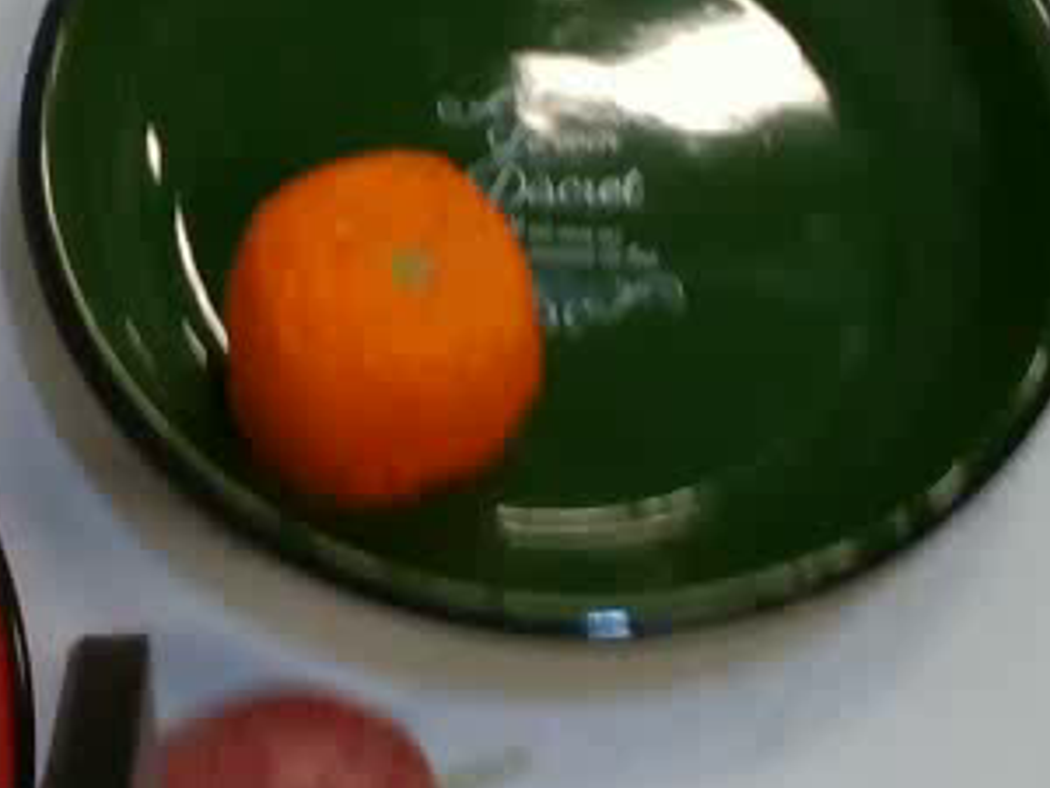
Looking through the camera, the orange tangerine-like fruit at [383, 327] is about 15.8 inches away.
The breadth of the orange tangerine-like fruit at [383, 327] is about 2.3 inches.
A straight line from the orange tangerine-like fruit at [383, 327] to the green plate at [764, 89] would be 5.3 inches long.
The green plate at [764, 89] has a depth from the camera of 19.0 inches.
